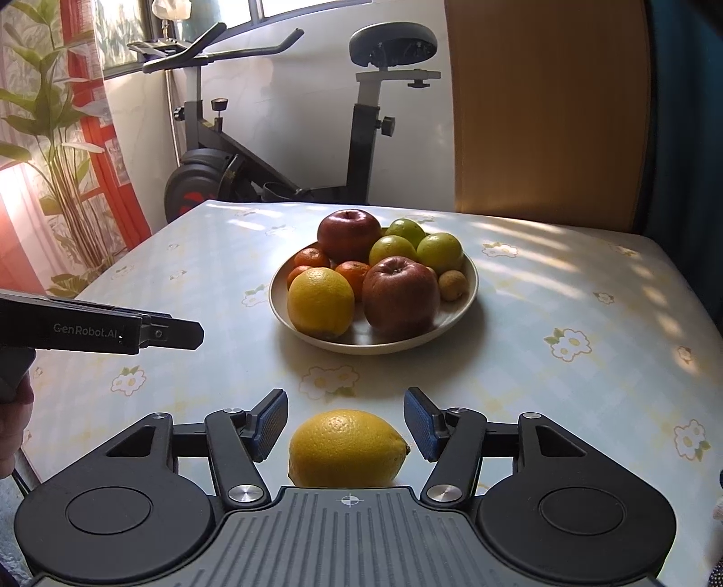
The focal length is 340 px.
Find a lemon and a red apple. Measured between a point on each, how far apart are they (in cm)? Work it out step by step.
Lemon: at (340, 447), depth ≈ 15.6 cm
Red apple: at (400, 290), depth ≈ 24.5 cm
Gap in the image plane ≈ 9.3 cm
Depth gap = 24.5 − 15.6 = 8.9 cm
Total distance = √(gap in the image plane² + depth gap²) = √(9.3² + 8.9²) = 12.9 cm
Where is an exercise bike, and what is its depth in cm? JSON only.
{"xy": [217, 168], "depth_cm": 96.4}
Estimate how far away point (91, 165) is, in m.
0.644
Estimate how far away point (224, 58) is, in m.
0.848
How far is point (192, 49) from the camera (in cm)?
53.6
